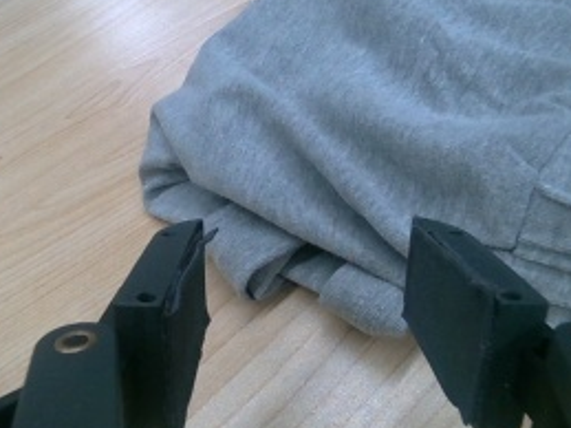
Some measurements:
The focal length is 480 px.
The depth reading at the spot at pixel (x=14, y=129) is 24.8 cm.
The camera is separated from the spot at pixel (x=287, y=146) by 16.4 cm.
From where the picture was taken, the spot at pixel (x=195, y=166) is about 17.1 cm away.
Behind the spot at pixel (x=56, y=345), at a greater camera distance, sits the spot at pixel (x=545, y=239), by 6.5 cm.
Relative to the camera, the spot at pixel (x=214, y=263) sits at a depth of 17.7 cm.
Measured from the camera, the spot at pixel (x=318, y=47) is 18.7 cm away.
